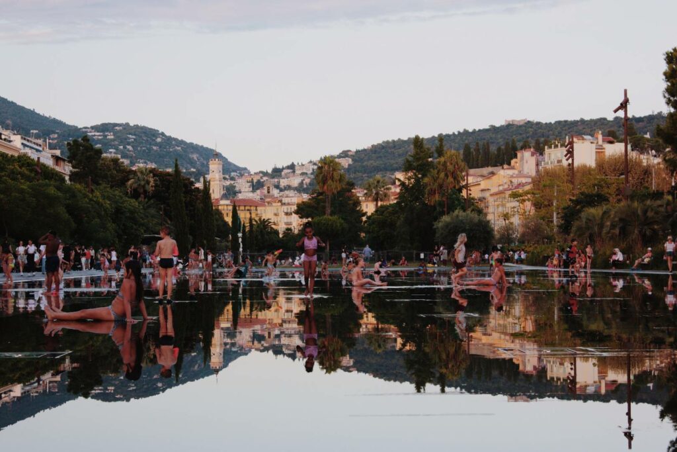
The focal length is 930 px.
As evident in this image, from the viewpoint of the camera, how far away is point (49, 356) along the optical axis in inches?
384

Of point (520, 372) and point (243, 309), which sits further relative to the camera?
point (243, 309)

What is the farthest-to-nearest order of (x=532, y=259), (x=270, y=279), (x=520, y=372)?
(x=532, y=259) > (x=270, y=279) > (x=520, y=372)

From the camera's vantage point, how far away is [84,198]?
6619cm

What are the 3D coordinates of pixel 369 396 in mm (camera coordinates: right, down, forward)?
(249, 1378, 7551)

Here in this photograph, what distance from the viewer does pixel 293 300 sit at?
64.7ft

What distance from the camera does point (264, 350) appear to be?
1063cm

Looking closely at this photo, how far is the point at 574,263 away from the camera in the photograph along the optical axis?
45.9 metres

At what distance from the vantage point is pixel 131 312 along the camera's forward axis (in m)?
15.8

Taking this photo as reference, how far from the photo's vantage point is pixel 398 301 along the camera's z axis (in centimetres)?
1928

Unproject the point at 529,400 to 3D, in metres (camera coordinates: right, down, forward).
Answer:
(1.48, 1.35, 7.18)

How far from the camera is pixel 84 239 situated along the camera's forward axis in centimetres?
6550

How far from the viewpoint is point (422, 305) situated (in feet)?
58.8

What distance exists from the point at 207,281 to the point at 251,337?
21.4 metres

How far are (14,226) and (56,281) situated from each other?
33.8 meters

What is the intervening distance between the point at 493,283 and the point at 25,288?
1335 centimetres

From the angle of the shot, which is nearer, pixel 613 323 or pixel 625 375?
pixel 625 375

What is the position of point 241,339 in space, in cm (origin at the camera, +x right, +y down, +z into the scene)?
(-121, 142, 1166)

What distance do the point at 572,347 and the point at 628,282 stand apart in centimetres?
1924

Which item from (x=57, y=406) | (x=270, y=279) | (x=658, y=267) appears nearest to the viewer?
(x=57, y=406)

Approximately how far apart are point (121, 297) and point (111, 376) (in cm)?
575

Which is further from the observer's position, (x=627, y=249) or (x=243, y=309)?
(x=627, y=249)

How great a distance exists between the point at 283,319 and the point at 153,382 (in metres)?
6.54
